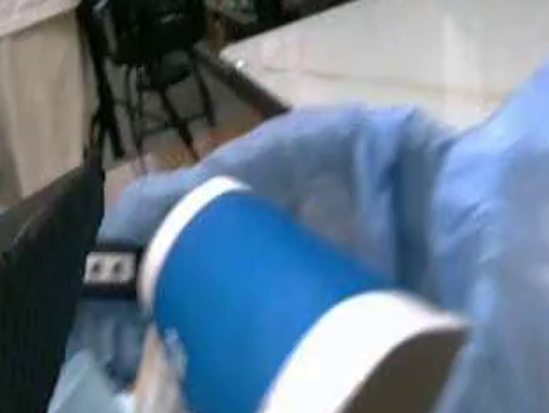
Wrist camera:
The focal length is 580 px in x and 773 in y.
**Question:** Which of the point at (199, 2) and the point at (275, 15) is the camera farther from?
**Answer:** point at (199, 2)

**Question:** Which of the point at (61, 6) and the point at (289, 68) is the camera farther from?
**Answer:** point at (61, 6)

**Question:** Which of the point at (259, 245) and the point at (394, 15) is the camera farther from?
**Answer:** point at (394, 15)

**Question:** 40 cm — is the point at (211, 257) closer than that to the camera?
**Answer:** yes

